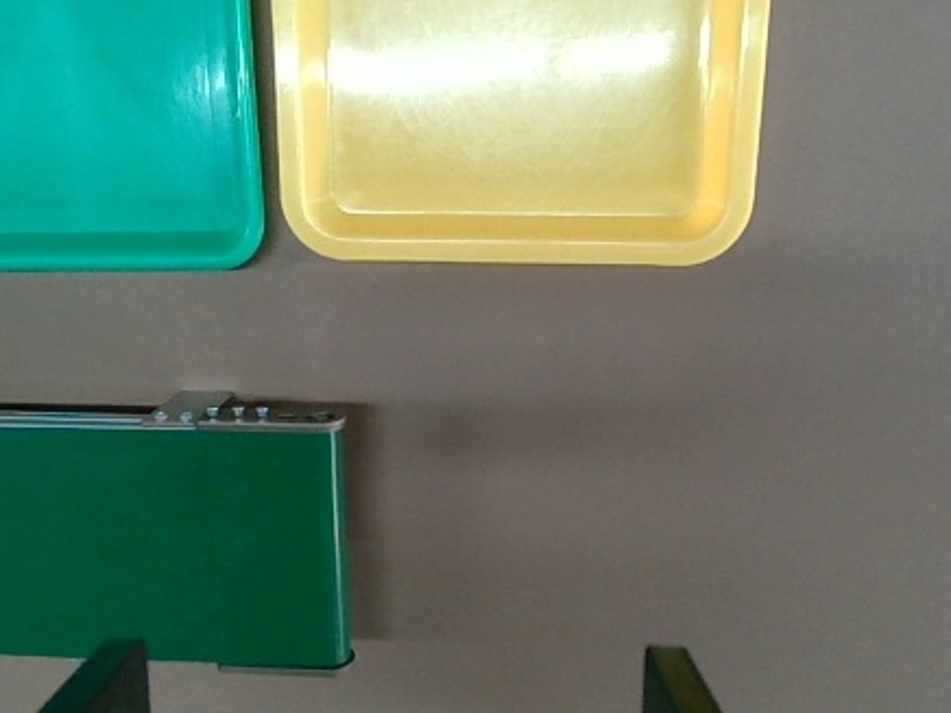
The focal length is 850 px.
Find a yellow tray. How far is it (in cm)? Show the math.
Position in the image: (524, 16)
Edge pixels: (275, 47), (764, 47)
Size in pixels = 764 − 275 = 489 px
Real size ≈ 26.4 cm
Distance from the camera = focal length × real size / size in pixels = 850 × 26.4 / 489 = 45.9 cm
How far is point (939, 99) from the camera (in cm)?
46.7
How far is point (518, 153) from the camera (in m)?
0.492
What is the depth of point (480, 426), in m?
0.533
